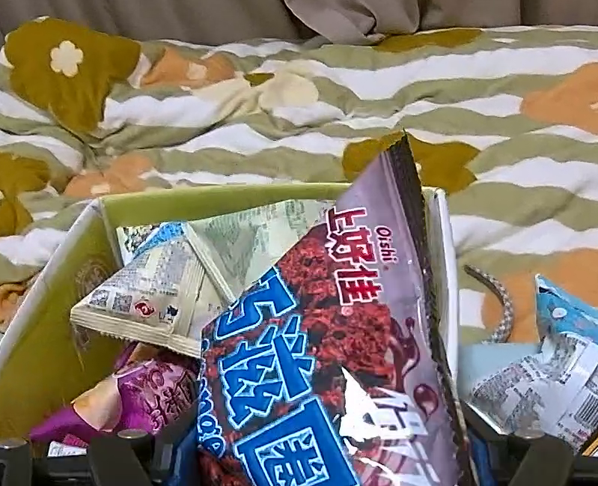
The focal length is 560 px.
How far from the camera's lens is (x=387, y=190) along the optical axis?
12.6 centimetres

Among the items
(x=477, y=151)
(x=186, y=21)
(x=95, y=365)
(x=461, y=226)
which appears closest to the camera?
(x=95, y=365)

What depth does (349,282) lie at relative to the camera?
0.384ft

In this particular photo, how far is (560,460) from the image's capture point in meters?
0.079

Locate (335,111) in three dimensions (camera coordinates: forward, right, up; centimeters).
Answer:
(101.6, 6.6, 24.5)

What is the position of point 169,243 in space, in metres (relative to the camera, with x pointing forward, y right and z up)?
(0.320, -0.075, 0.000)

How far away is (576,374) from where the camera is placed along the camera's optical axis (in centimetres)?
27.2

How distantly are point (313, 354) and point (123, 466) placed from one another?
4.5 centimetres

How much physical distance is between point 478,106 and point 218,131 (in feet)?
1.570

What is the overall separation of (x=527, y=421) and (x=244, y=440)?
0.229m

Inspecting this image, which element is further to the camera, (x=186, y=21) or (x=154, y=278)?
(x=186, y=21)

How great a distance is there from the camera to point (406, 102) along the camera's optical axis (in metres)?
1.005

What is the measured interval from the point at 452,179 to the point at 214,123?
0.482m

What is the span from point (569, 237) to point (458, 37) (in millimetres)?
644

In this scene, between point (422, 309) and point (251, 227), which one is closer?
point (422, 309)

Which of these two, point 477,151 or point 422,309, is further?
point 477,151

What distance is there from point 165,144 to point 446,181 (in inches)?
21.88

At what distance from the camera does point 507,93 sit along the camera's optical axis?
94.8 cm

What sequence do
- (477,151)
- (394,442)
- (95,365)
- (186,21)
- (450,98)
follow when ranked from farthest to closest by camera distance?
(186,21)
(450,98)
(477,151)
(95,365)
(394,442)

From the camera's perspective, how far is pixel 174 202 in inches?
14.92

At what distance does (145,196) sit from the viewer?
14.98 inches

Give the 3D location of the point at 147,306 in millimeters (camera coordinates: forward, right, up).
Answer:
(304, -85, -35)

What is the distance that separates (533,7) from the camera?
1239 millimetres
